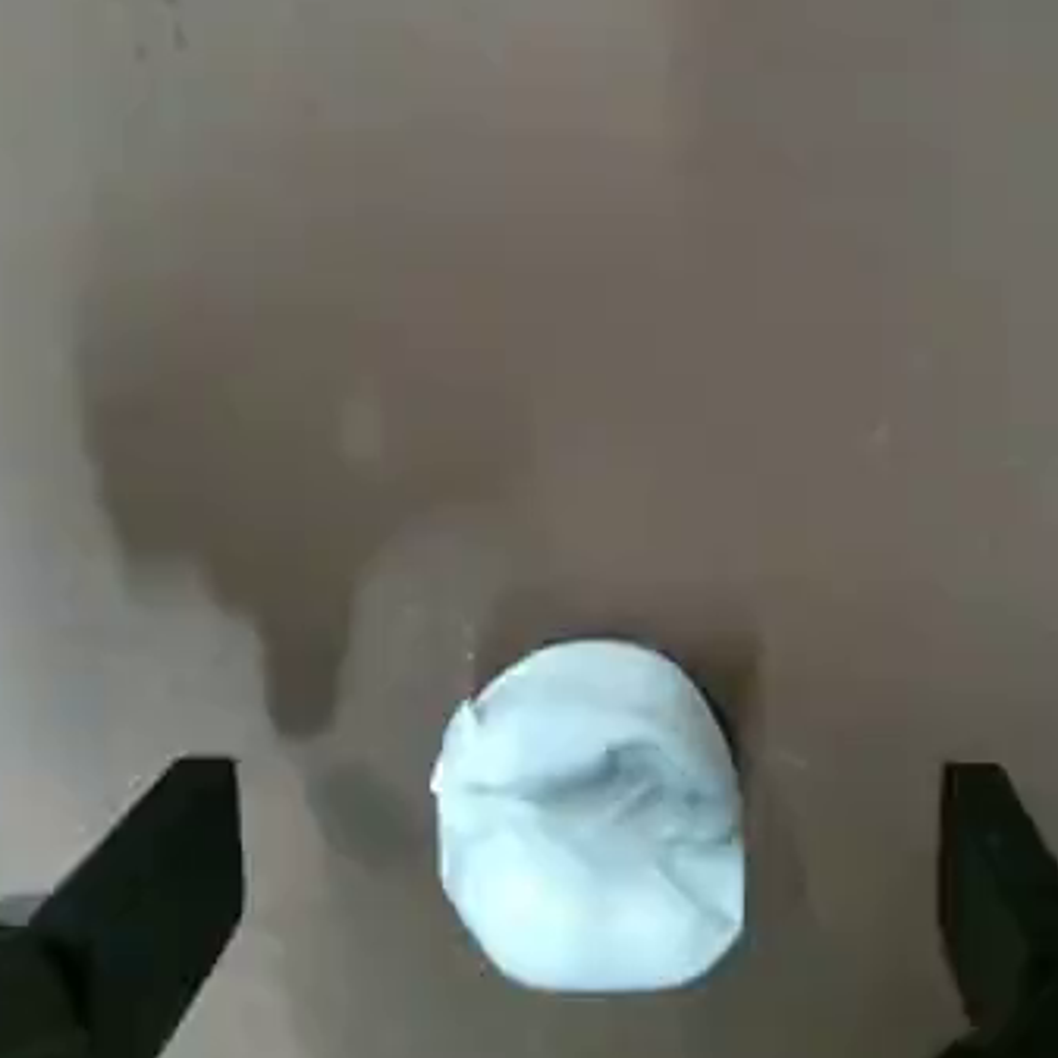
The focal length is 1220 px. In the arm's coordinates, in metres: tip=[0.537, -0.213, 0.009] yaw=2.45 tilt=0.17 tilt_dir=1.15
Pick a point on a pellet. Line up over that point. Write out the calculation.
Pellet: at (585, 861)
Where the gripper would land: (597, 785)
Error right in the picture ≈ -0.001 m
Error up in the picture ≈ -0.003 m
Picture right, in the arm's axes = (cos(yaw), sin(yaw)) = (cos(2.45), sin(2.45)) = (-0.770, 0.638)
Picture up, in the arm's axes = (-sin(yaw), cos(yaw)) = (-0.638, -0.770)
Move = error right × picture right + error up × picture up = -0.001 × (-0.770, 0.638) + (-0.003) × (-0.638, -0.770) = (0.003, 0.002) m
New position = tip + move = (0.537, -0.213) + (0.003, 0.002) = (0.540, -0.211) m
Length of the move = √(0.003² + 0.002²) = 0.004 m
Lined up before the move (within 0.02 m)? 0.004 < 0.02, so yes
